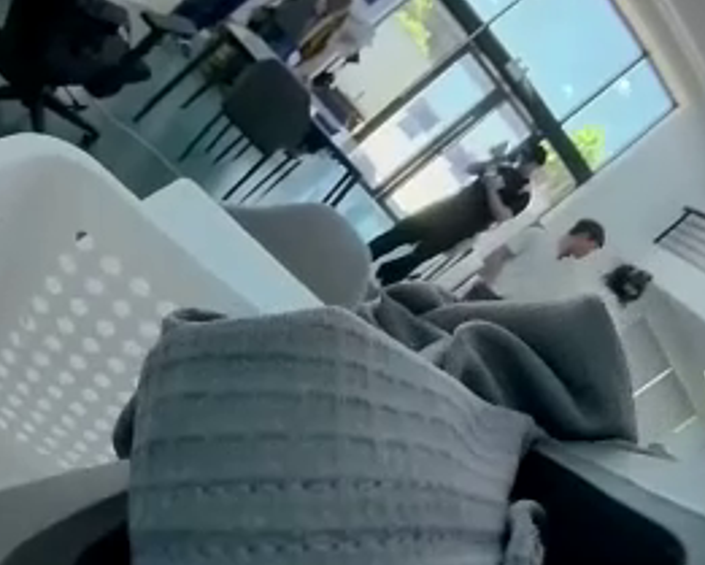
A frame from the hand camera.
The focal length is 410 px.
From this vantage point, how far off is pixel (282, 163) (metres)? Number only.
2.370
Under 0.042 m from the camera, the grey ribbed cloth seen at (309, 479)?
No.
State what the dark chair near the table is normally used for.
It is normally used for sitting on.
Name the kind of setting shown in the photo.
An indoor room like an office
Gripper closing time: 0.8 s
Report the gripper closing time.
The gripper closing time is 0.8 s.
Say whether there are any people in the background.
Yes, there are people.
